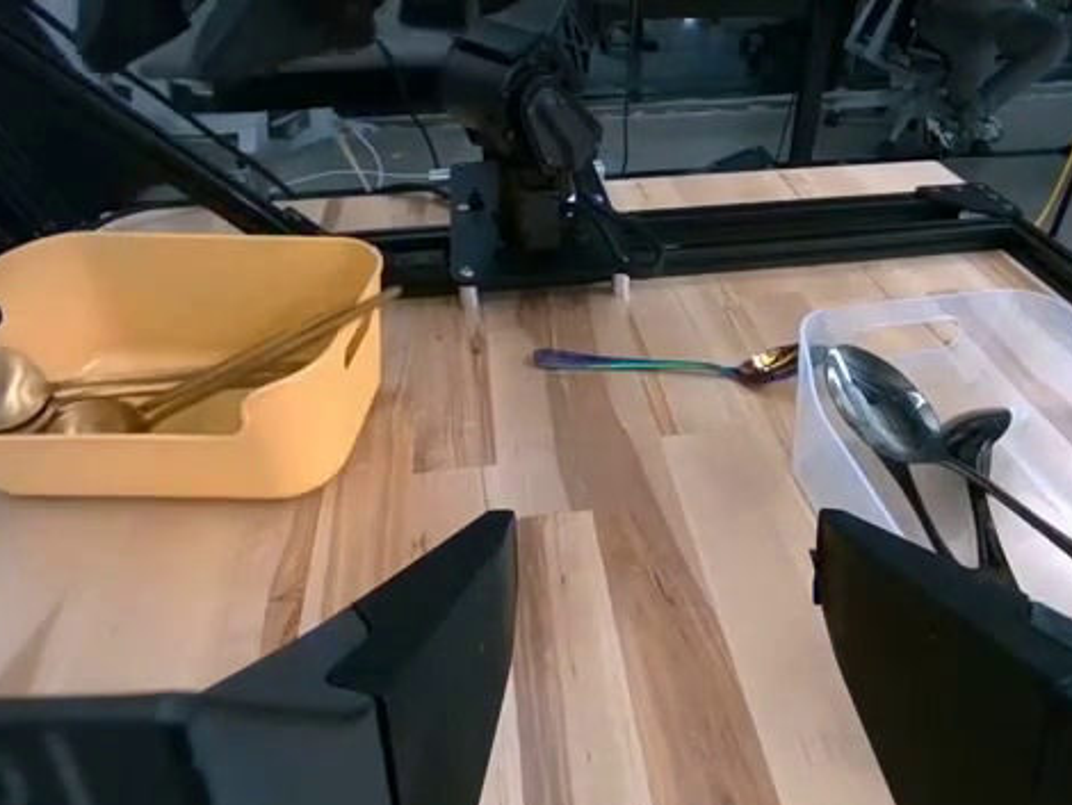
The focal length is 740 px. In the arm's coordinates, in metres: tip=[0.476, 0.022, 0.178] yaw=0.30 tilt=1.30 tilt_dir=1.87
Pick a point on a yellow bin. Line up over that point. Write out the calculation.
Yellow bin: at (124, 304)
Where the gripper would land: below the picture
Offset right in the picture ≈ -0.289 m
Offset up in the picture ≈ 0.299 m
Picture right, in the arm's axes = (cos(yaw), sin(yaw)) = (cos(0.30), sin(0.30)) = (0.955, 0.296)
Picture up, in the arm's axes = (-sin(yaw), cos(yaw)) = (-0.296, 0.955)
Move = offset right × picture right + offset up × picture up = -0.289 × (0.955, 0.296) + 0.299 × (-0.296, 0.955) = (-0.364, 0.200) m
New position = tip + move = (0.476, 0.022) + (-0.364, 0.200) = (0.112, 0.222) m
Length of the move = √((-0.364)² + 0.200²) = 0.415 m
Already lined up (within 0.02 m)? 0.415 ≥ 0.02, so no
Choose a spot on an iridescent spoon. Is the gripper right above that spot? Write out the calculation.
Iridescent spoon: at (767, 366)
Where the gripper would land: below the picture
Offset right in the picture ≈ 0.085 m
Offset up in the picture ≈ 0.302 m
Picture right, in the arm's axes = (cos(yaw), sin(yaw)) = (cos(0.30), sin(0.30)) = (0.955, 0.296)
Picture up, in the arm's axes = (-sin(yaw), cos(yaw)) = (-0.296, 0.955)
Move = offset right × picture right + offset up × picture up = 0.085 × (0.955, 0.296) + 0.302 × (-0.296, 0.955) = (-0.008, 0.314) m
New position = tip + move = (0.476, 0.022) + (-0.008, 0.314) = (0.468, 0.336) m
Length of the move = √((-0.008)² + 0.314²) = 0.314 m
Lined up (within 0.02 m)? 0.314 ≥ 0.02, so no
